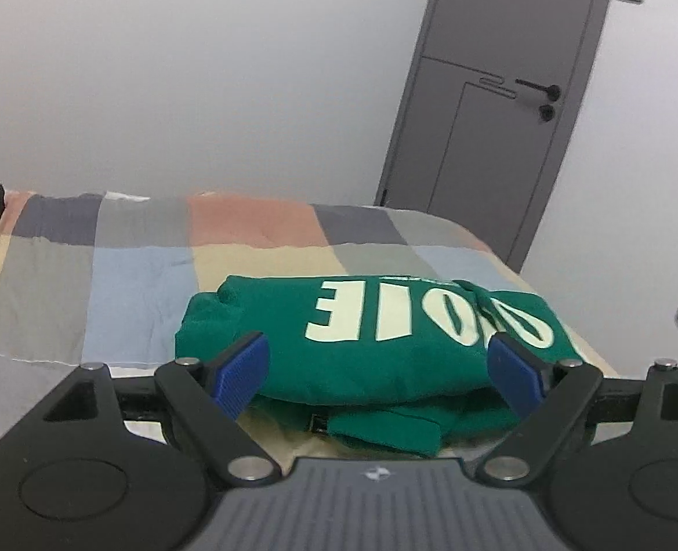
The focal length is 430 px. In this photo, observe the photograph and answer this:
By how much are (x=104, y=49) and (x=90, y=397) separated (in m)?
1.631

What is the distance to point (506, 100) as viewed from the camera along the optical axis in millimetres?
1394

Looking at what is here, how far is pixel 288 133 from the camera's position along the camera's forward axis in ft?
5.901

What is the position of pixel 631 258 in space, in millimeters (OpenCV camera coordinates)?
(817, -33, 1020)

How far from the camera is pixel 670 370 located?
0.265 ft

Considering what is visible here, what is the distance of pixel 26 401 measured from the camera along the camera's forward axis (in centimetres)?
41.9

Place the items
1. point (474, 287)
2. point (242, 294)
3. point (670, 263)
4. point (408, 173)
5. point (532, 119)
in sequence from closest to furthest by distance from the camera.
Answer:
point (242, 294)
point (474, 287)
point (670, 263)
point (532, 119)
point (408, 173)

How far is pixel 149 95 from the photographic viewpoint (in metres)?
1.434

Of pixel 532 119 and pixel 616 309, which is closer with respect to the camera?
pixel 616 309

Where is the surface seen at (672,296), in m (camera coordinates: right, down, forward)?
(0.874, 0.075, 0.898)

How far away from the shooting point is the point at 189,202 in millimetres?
826

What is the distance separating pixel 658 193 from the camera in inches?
36.13

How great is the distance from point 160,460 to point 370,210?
3.162 feet

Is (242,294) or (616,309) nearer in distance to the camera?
(242,294)

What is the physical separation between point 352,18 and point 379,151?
2.211 ft

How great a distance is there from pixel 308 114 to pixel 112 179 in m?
0.881

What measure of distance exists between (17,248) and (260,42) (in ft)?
4.153

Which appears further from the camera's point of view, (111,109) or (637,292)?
(111,109)

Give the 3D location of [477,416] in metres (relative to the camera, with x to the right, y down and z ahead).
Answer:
(0.167, 0.176, 0.498)

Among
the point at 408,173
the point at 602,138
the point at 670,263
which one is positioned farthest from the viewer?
the point at 408,173

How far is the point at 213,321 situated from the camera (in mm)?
442

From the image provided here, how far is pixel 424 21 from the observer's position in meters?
1.742

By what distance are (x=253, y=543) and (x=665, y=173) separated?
4.102 feet
